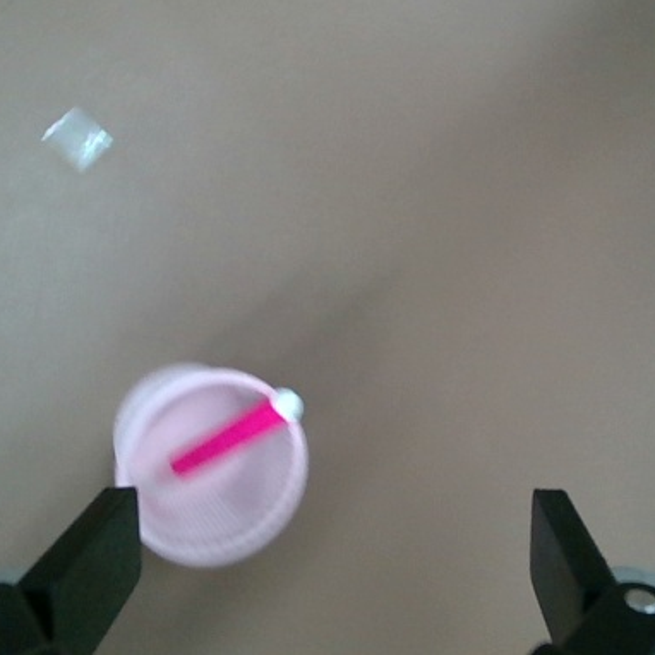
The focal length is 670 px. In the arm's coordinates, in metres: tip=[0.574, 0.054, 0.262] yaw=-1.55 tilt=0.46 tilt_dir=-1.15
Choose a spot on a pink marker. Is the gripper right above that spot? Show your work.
Pink marker: at (278, 410)
Going straight down, the gripper lands at: (194, 394)
Error right in the picture ≈ 0.031 m
Error up in the picture ≈ -0.003 m
Picture right, in the arm's axes = (cos(yaw), sin(yaw)) = (cos(-1.55), sin(-1.55)) = (0.021, -1.000)
Picture up, in the arm's axes = (-sin(yaw), cos(yaw)) = (1.000, 0.021)
Move = error right × picture right + error up × picture up = 0.031 × (0.021, -1.000) + (-0.003) × (1.000, 0.021) = (-0.002, -0.031) m
New position = tip + move = (0.574, 0.054) + (-0.002, -0.031) = (0.572, 0.023) m
Length of the move = √((-0.002)² + (-0.031)²) = 0.031 m
Lined up (within 0.02 m)? 0.031 ≥ 0.02, so no
